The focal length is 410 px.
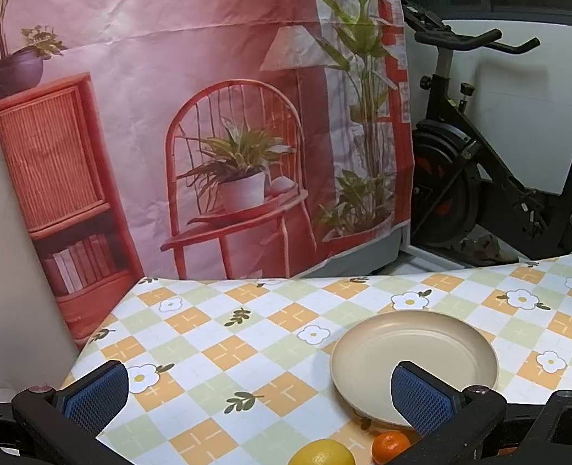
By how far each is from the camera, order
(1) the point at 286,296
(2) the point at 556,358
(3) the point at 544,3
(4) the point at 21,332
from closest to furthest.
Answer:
(2) the point at 556,358 → (1) the point at 286,296 → (4) the point at 21,332 → (3) the point at 544,3

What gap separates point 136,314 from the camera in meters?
0.624

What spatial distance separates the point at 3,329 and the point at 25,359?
0.416ft

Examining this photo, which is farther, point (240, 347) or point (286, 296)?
point (286, 296)

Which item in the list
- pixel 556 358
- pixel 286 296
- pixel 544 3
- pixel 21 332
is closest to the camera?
pixel 556 358

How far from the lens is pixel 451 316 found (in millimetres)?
536

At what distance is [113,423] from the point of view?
40.8cm

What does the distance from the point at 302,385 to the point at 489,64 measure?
1511 mm

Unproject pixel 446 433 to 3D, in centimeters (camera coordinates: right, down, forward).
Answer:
(3.4, 4.1, 7.4)

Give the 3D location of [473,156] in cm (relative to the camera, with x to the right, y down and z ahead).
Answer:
(65.9, -27.6, 132.3)

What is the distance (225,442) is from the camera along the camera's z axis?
381 millimetres

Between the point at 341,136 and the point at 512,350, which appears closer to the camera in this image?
the point at 512,350

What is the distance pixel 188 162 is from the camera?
935mm

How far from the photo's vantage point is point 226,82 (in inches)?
36.89

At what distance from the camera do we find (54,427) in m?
0.070

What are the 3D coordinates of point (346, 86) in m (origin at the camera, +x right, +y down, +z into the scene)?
(0.184, -0.439, 1.177)

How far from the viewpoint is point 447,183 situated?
1.428 metres

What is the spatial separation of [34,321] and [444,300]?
1.089 m

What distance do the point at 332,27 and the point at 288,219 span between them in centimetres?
58.1

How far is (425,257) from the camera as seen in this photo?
156.2 centimetres

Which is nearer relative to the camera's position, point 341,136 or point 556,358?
point 556,358

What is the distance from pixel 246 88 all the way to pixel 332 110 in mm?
301

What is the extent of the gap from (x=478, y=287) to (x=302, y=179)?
668 mm
